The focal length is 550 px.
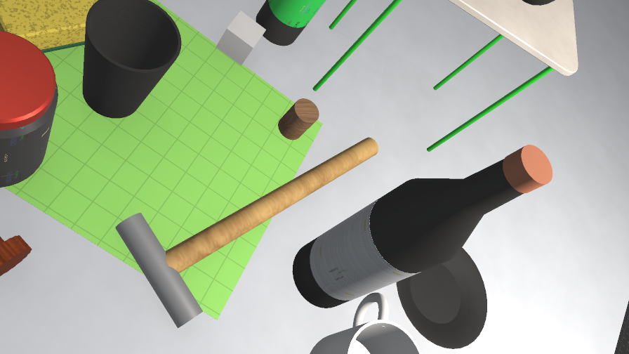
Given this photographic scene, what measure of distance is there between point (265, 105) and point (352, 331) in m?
0.29

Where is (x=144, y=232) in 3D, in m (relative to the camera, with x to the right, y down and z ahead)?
(-0.157, 0.051, 0.511)

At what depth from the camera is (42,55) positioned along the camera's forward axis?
428 mm

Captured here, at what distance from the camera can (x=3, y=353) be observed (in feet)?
1.46

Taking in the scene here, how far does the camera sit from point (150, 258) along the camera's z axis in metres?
0.51

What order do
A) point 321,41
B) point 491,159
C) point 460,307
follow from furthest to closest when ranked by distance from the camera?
point 491,159
point 321,41
point 460,307

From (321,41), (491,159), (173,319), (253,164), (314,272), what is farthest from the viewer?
(491,159)

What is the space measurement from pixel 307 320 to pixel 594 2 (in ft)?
3.52

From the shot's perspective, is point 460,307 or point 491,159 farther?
point 491,159

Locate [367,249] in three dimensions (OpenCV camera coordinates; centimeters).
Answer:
(4.7, 6.4, 48.8)

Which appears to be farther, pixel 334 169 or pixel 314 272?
pixel 334 169

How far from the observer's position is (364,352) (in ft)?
1.97

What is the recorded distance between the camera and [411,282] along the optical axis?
671 mm

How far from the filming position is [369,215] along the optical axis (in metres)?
0.49

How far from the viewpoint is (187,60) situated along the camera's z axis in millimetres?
644

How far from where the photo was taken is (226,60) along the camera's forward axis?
672 mm

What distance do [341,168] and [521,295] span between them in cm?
32.2

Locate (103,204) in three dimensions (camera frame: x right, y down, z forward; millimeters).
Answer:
(-202, 27, 530)

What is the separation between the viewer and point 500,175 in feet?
1.28

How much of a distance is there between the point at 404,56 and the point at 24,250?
59.3 cm

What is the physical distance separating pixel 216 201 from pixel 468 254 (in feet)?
1.11

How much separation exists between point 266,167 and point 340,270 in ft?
0.56
